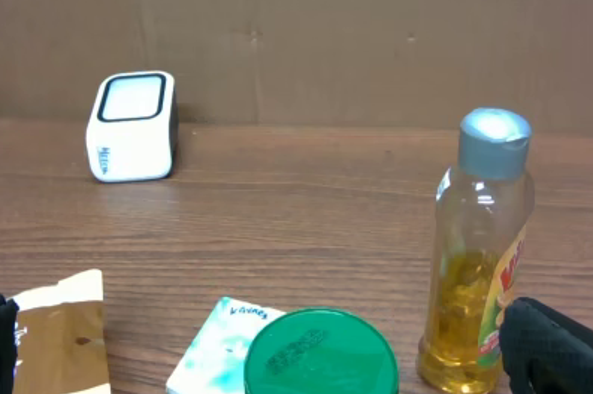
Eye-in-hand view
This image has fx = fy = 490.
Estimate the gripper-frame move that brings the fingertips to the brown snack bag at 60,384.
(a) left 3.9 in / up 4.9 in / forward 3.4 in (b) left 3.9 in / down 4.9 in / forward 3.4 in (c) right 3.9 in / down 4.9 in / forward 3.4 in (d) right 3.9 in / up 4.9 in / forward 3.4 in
(b)

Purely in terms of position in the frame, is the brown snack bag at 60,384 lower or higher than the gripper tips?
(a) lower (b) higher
(a)

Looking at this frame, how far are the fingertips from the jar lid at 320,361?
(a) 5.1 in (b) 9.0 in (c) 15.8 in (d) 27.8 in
(a)

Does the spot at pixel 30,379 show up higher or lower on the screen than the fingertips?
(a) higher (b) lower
(b)

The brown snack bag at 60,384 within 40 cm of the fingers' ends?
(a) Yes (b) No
(a)

